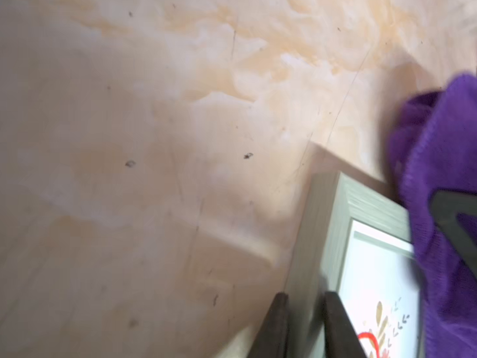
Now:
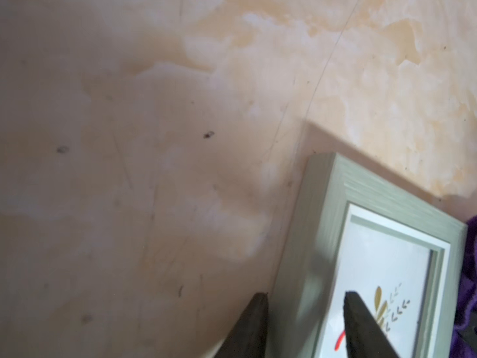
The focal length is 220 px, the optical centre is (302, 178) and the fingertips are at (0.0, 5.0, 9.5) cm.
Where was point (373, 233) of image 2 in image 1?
[374, 248]
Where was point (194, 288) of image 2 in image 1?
[227, 298]
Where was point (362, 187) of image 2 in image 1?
[364, 204]
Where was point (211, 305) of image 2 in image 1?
[240, 315]
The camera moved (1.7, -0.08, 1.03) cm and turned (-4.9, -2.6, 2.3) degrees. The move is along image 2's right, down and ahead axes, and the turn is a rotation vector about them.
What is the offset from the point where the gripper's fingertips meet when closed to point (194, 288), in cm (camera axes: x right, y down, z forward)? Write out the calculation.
In image 1: (227, 298)
Lens distortion: small
With the camera's turn undone = (227, 298) rotated by (4.9, 2.6, -2.3) degrees = (245, 276)
Shift in x = 245 - 194 = 51 px
Pixels from centre = 245 - 302 = -57 px
Depth = (focal length * move right - pixels from centre * move ahead) / shift = (220 * 1.7 - (-57) * 1.03) / 51 = (374 - (-58.71)) / 51 = 432.71 / 51 = 8.5 cm
Right of the camera ≈ -4.2 cm
Down from the camera ≈ 4.0 cm
Offset = (right, down, depth) - fingertips = (-4.2, 4.0, 8.5) - (0.0, 5.0, 9.5) = (-4.2, -1.0, -1.0) cm
Would the fingertips close on that exact spot? maybe
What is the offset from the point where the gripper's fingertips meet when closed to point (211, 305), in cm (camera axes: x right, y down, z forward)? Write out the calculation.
In image 1: (240, 315)
Lens distortion: small
With the camera's turn undone = (240, 315) rotated by (4.9, 2.6, -2.3) degrees = (258, 291)
Shift in x = 258 - 211 = 47 px
Pixels from centre = 258 - 302 = -44 px
Depth = (focal length * move right - pixels from centre * move ahead) / shift = (220 * 1.7 - (-44) * 1.03) / 47 = (374 - (-45.32)) / 47 = 419.32 / 47 = 8.9 cm
Right of the camera ≈ -3.7 cm
Down from the camera ≈ 4.8 cm
Offset = (right, down, depth) - fingertips = (-3.7, 4.8, 8.9) - (0.0, 5.0, 9.5) = (-3.7, -0.2, -0.6) cm
Would the fingertips close on that exact spot? maybe
